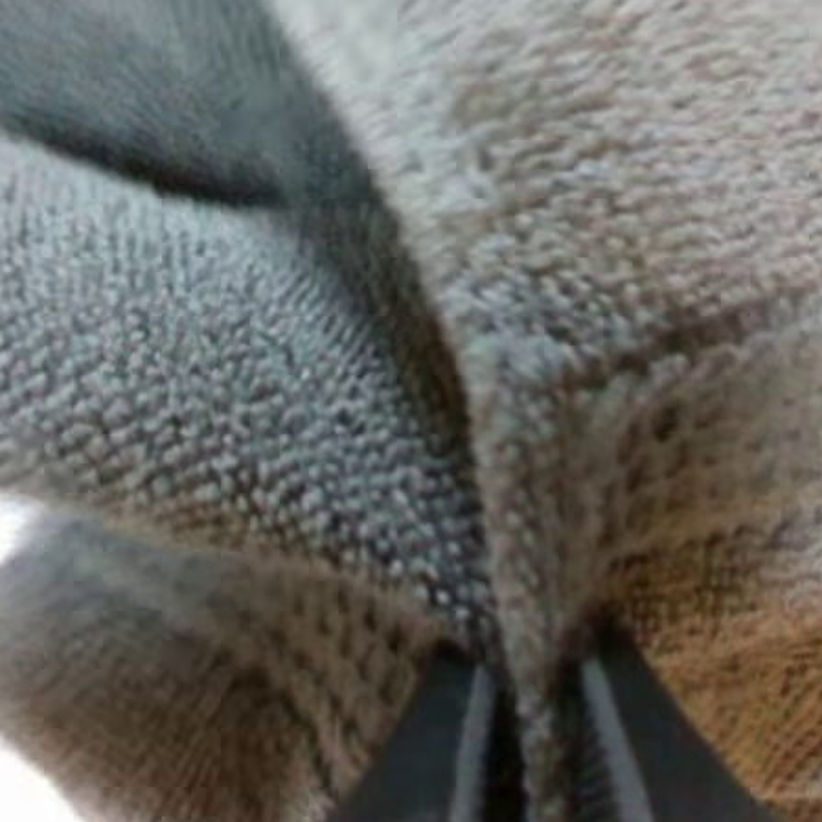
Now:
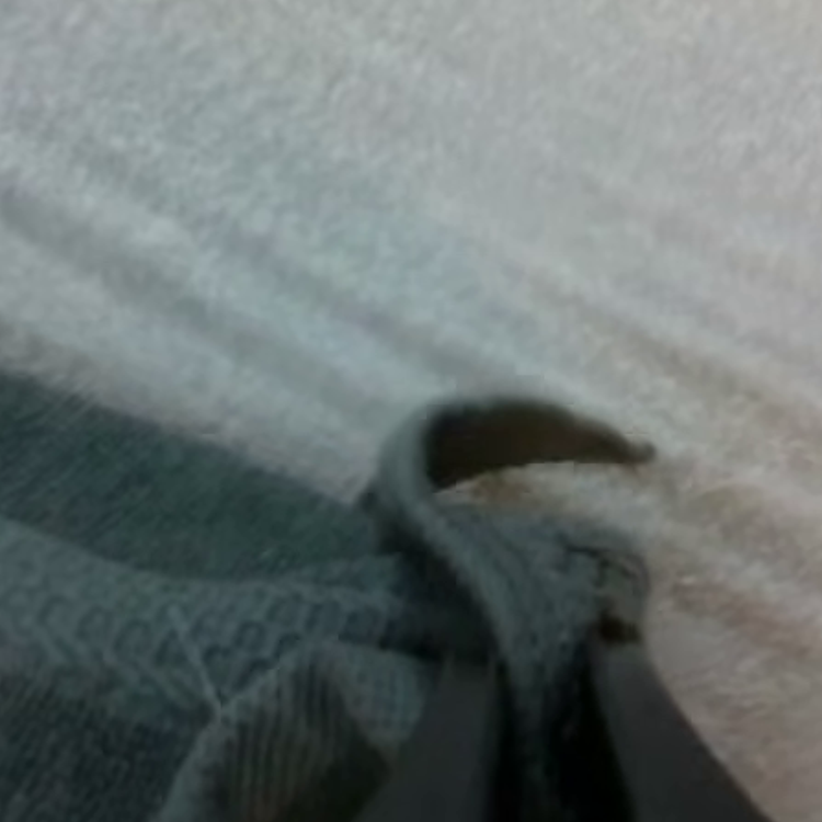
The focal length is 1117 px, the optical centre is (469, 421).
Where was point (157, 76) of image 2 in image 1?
out of view
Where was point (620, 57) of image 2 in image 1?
out of view
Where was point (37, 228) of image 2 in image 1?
out of view
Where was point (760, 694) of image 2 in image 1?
out of view
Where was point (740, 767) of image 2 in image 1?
out of view
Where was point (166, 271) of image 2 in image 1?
out of view
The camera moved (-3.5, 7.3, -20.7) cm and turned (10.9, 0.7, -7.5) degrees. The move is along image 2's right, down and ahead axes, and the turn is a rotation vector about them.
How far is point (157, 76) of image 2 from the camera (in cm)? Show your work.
In image 1: out of view, so can't triangulate
Estimated depth: about 40.7 cm
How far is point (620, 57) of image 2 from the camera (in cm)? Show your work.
In image 1: out of view, so can't triangulate
Estimated depth: about 42.0 cm
